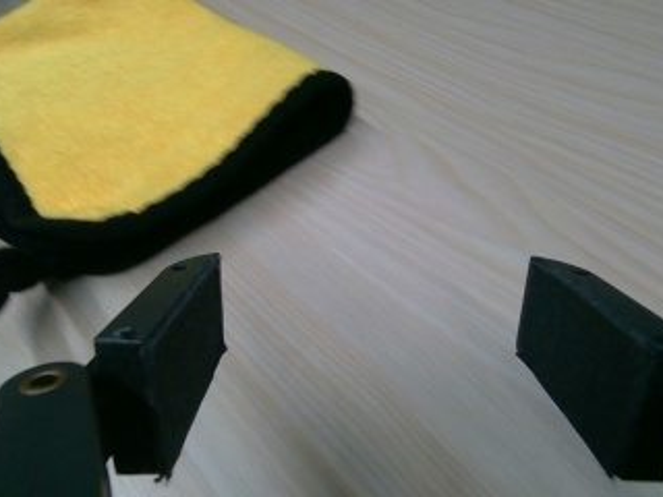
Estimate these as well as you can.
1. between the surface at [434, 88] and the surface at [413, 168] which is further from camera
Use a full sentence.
Depth comparison of the surface at [434, 88] and the surface at [413, 168]: the farther is the surface at [434, 88].
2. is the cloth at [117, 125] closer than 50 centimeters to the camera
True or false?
true
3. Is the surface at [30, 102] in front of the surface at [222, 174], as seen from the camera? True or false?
false
